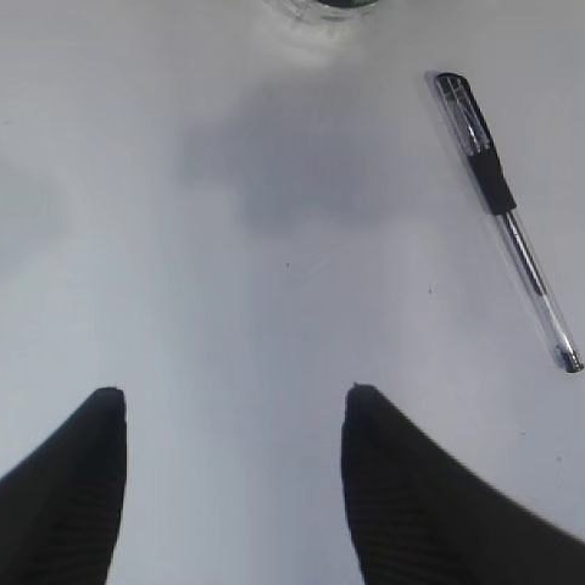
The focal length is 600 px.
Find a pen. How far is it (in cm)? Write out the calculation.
Pixel: (464, 116)
Opposite edges: (446, 73), (576, 372)
Size in the image = sqrt((576 - 446)^2 + (372 - 73)^2) = 326 px
True size: about 15.0 cm
Distance = focal length * true size / size in the image = 600 * 15.0 / 326 = 27.6 cm
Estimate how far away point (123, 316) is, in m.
0.26
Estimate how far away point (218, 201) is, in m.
0.26
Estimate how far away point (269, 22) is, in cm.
26.2
